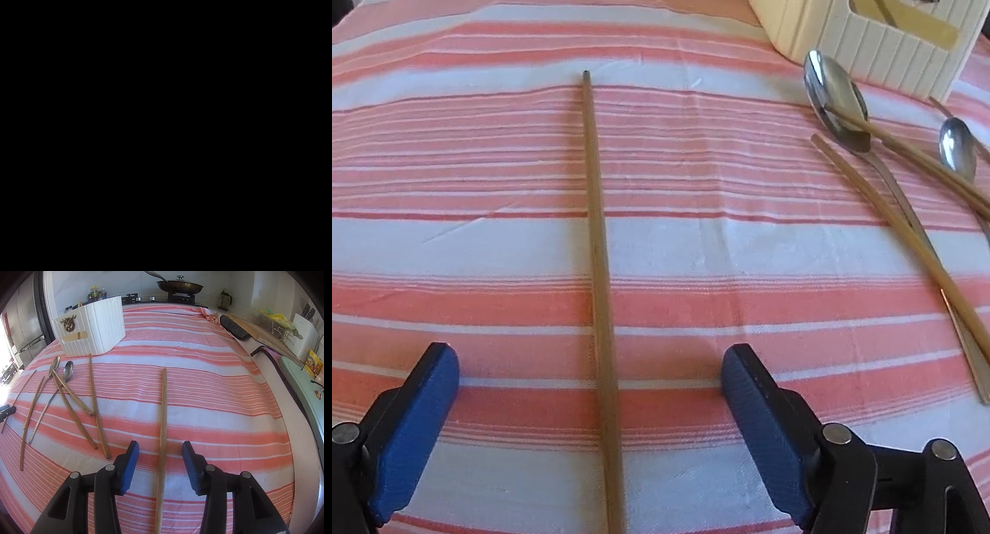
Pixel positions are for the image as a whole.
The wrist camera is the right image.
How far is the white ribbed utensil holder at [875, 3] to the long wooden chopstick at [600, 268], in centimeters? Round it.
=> Around 23 cm.
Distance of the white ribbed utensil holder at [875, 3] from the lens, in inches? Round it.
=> Looks like 8 in.
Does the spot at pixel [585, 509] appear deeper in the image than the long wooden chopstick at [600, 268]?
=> No.
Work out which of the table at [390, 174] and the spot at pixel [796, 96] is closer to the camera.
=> The table at [390, 174] is closer.
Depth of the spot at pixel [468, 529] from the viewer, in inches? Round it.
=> Maybe 3 in.
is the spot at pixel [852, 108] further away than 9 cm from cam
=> Yes.
